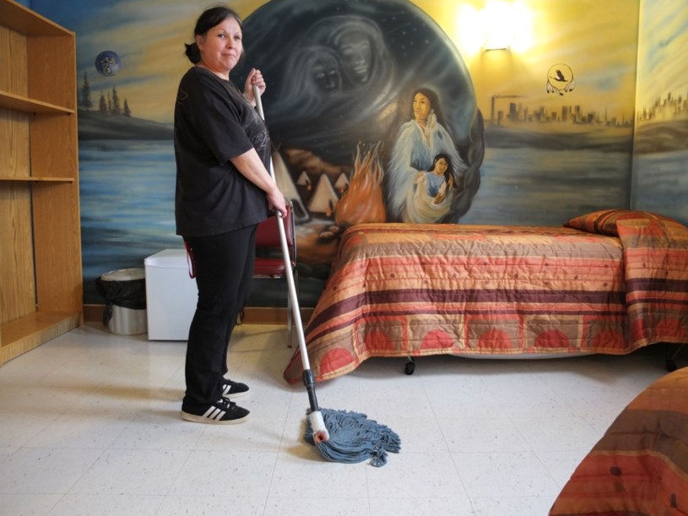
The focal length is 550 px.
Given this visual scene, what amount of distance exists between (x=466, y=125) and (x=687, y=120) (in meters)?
1.12

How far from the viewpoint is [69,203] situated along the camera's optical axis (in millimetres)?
3124

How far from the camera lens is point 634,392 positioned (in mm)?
2188

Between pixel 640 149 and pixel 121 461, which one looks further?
pixel 640 149

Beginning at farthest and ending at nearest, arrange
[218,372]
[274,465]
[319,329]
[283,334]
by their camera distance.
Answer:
[283,334] → [319,329] → [218,372] → [274,465]

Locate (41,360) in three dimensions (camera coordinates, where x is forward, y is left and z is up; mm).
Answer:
(2541, 1371, -463)

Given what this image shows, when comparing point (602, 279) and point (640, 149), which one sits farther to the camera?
point (640, 149)

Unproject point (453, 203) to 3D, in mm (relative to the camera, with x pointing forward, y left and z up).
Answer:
(3265, -654, 322)

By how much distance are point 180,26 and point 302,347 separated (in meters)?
2.20

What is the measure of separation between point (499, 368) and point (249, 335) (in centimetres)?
133

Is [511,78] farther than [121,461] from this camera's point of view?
Yes

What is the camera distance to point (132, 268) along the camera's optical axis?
3.20 meters

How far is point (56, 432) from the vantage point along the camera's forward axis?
1.80m

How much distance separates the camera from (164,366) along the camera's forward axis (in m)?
2.47

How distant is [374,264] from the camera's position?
236 cm

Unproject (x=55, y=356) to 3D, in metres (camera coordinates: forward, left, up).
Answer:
(2.59, 1.34, -0.46)

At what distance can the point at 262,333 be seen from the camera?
10.0 feet

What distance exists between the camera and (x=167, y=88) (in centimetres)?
318

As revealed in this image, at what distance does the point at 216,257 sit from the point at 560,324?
4.99 ft

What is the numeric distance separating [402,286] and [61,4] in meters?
2.52

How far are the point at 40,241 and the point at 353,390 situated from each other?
2087 millimetres

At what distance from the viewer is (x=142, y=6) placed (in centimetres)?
313

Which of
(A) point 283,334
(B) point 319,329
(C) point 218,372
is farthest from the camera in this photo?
(A) point 283,334
